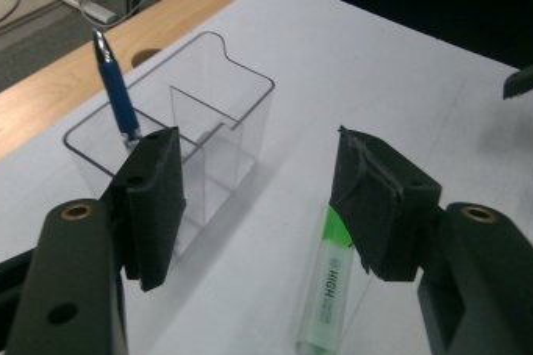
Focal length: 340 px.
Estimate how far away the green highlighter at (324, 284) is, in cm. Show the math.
True size ≈ 2.4 cm
Opposite edges: (311, 282), (346, 290)
Size in pixels = √((346 − 311)² + (290 − 282)²) = 36 px
Distance = focal length × true size ÷ size in pixels = 340 × 2.4 ÷ 36 = 22.7 cm
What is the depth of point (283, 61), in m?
0.388
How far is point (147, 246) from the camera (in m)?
0.087
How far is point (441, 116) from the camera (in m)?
0.354
